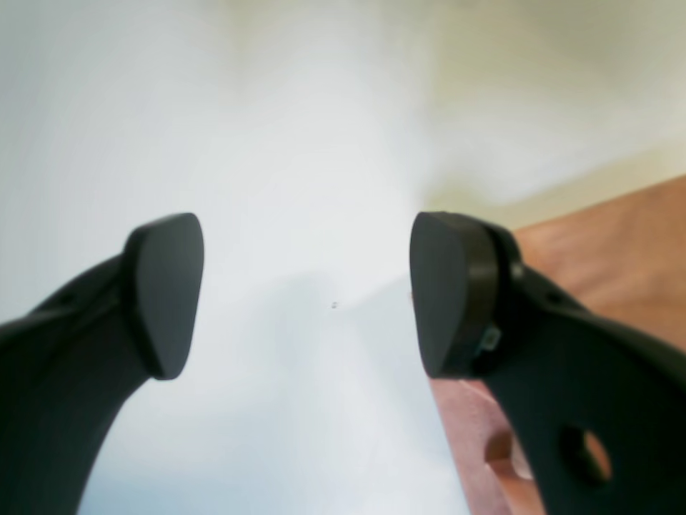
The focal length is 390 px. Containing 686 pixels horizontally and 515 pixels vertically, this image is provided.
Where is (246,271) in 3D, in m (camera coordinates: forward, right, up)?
(0.178, -0.045, -0.006)

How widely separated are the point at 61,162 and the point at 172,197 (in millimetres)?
74

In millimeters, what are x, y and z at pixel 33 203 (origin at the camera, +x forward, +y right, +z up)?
(205, -173, 30)

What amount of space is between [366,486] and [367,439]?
2.1cm

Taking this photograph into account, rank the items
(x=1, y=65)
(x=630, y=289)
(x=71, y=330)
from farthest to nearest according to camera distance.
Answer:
(x=1, y=65) > (x=630, y=289) > (x=71, y=330)

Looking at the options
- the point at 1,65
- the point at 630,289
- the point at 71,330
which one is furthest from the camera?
the point at 1,65

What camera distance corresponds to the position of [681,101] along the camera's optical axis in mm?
145

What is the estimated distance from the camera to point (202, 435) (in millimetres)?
183

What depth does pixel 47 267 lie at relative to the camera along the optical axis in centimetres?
20.3

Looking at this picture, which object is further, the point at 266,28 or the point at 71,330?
the point at 266,28

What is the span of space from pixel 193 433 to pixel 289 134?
5.89 inches

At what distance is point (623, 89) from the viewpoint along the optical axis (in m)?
0.148

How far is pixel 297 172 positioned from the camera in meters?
0.173

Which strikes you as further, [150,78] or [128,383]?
[150,78]

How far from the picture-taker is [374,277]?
0.547 ft

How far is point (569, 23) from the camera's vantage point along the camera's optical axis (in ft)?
0.498

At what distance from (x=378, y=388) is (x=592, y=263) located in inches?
3.76

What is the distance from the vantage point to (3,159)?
21.0 cm

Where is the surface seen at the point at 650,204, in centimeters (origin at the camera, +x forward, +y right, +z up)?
(14.6, 11.0, 1.9)

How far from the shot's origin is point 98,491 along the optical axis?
0.641 feet

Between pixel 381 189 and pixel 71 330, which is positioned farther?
pixel 381 189

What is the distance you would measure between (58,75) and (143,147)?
0.071 metres

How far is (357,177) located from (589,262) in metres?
0.094
